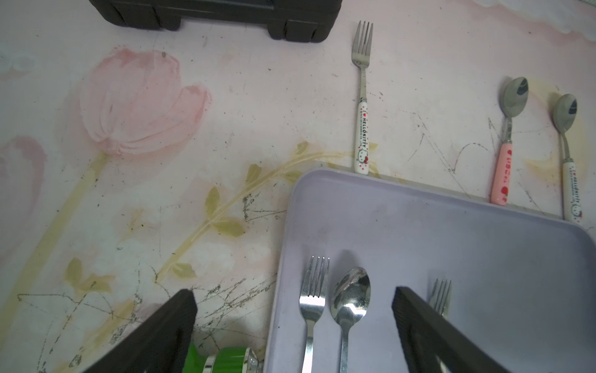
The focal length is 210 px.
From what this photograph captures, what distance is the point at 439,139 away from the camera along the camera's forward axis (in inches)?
10.20

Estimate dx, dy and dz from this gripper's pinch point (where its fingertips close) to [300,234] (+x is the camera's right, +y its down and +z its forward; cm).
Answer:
(0.5, -0.3, 10.7)

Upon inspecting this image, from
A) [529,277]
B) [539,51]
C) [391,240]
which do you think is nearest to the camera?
[391,240]

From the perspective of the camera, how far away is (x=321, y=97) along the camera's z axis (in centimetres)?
24.1

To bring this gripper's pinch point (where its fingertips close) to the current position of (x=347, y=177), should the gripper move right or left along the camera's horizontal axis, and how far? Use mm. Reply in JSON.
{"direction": "right", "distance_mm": 54}

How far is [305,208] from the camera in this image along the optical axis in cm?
20.8

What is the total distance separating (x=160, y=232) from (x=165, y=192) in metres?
0.03

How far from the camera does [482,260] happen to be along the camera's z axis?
9.15 inches

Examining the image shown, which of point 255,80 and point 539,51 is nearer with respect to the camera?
point 255,80

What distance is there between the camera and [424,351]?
80 mm

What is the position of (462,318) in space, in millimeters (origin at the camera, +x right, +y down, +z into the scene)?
(172, 131, 214)

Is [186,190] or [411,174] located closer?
[186,190]

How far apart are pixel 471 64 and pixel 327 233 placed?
31.1cm

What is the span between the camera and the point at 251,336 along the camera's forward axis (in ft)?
0.59

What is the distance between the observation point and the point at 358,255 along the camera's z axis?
8.21 inches

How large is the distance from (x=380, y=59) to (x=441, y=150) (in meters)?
0.13

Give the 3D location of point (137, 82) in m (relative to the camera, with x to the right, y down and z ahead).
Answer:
(-0.156, -0.092, 0.206)

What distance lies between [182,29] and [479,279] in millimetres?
411

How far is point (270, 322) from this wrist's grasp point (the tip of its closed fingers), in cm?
9.9

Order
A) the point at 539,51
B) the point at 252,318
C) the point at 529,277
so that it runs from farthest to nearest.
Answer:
the point at 539,51
the point at 529,277
the point at 252,318

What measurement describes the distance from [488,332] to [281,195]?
0.25m

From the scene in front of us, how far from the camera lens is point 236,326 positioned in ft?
0.59

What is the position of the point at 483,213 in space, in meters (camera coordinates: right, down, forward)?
(0.221, 0.034, 0.245)

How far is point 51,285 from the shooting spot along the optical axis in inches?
6.45

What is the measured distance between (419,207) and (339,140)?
0.369 ft

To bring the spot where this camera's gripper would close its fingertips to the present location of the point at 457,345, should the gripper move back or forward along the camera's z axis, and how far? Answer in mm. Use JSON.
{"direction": "back", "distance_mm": 32}
